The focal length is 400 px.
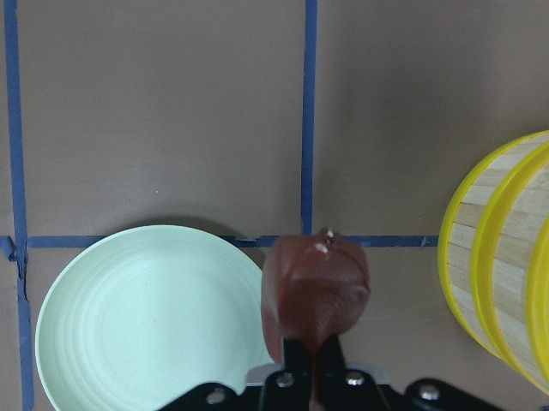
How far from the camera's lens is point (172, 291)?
0.34 m

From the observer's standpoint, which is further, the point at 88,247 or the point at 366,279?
the point at 88,247

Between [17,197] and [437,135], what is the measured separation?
1.193ft

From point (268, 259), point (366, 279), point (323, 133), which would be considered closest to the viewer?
point (366, 279)

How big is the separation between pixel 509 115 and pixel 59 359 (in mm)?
444

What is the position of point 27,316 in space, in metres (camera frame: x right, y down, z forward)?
(-0.214, 0.094, 0.340)

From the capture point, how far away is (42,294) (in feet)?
1.11

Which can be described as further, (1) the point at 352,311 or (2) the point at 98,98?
(2) the point at 98,98

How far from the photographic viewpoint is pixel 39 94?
0.33m

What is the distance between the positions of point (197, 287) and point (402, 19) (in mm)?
292

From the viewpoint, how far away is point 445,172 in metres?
0.36

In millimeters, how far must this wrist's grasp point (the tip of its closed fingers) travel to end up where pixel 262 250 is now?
193

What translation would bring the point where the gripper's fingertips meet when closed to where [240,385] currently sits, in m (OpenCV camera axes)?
(-0.044, 0.101, 0.192)

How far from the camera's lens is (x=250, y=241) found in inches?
13.77

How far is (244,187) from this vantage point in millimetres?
345

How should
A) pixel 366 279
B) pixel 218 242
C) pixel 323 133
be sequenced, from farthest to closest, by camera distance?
1. pixel 323 133
2. pixel 218 242
3. pixel 366 279

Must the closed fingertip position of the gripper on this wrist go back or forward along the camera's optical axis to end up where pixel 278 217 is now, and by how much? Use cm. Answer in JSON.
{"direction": "forward", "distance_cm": 19.0}

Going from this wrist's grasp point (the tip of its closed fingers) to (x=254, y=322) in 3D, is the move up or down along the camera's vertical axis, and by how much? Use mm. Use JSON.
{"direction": "down", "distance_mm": 43}

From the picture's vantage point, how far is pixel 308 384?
11.5 centimetres

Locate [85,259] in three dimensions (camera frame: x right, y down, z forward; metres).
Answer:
(-0.151, 0.041, 0.314)

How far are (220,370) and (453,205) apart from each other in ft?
0.83

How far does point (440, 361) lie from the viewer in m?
0.38

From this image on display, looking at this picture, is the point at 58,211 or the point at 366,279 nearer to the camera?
the point at 366,279

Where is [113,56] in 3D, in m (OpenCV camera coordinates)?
(-0.134, -0.124, 0.326)

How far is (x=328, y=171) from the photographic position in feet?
1.15

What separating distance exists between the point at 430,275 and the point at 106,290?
287 mm

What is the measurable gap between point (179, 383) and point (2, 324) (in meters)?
0.16
